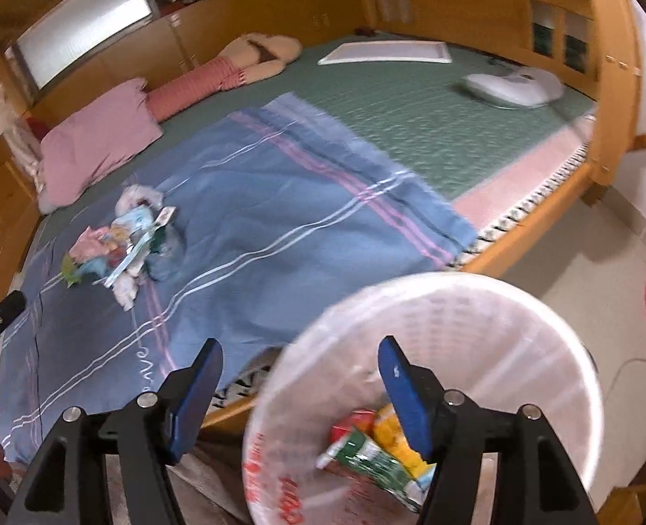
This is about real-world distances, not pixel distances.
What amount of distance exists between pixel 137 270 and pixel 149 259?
28 mm

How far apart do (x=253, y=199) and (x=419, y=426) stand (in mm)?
413

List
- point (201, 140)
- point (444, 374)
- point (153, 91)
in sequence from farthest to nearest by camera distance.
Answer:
point (153, 91) > point (201, 140) > point (444, 374)

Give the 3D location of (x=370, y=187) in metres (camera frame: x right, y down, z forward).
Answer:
(0.068, -0.105, 0.392)

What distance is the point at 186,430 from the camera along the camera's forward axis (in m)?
0.07

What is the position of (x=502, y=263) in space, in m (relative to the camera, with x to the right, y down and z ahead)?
(0.266, 0.001, 0.365)

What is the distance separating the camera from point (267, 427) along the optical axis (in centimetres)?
20.0

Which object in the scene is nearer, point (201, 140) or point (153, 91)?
point (201, 140)

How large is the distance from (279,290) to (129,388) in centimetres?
23.1

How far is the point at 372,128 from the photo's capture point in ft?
1.68

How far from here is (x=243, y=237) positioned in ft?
1.25

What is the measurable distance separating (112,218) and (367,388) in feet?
2.09

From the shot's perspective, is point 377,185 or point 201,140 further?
point 201,140

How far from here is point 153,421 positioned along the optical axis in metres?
0.06

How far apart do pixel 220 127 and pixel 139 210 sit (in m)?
0.40

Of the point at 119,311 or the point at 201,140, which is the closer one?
the point at 119,311

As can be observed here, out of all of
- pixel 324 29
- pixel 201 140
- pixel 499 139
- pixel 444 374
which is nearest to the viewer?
pixel 444 374

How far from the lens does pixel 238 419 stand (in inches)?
11.21

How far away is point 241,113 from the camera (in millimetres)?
701

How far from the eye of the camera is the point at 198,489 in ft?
0.61

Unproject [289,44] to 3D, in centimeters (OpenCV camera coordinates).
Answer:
(-12.9, -95.1, 98.0)

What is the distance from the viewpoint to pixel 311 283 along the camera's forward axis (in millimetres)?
318

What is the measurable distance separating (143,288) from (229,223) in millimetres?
165
